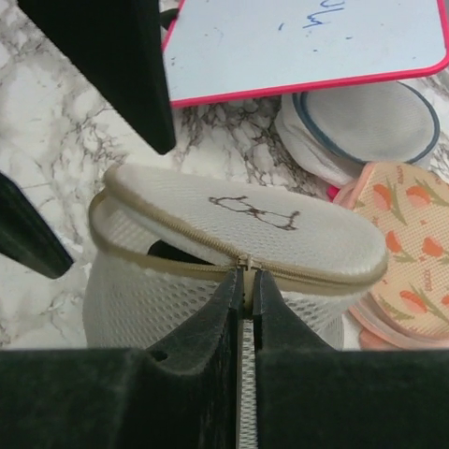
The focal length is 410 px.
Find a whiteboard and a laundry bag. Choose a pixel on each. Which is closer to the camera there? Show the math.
Whiteboard: pixel (250, 49), depth ≈ 41.3 cm
Laundry bag: pixel (250, 226), depth ≈ 18.0 cm
Depths: 18.0 < 41.3
Closer: laundry bag
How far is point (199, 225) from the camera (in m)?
0.16
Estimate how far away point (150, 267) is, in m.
0.16
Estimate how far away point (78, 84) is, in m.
0.44
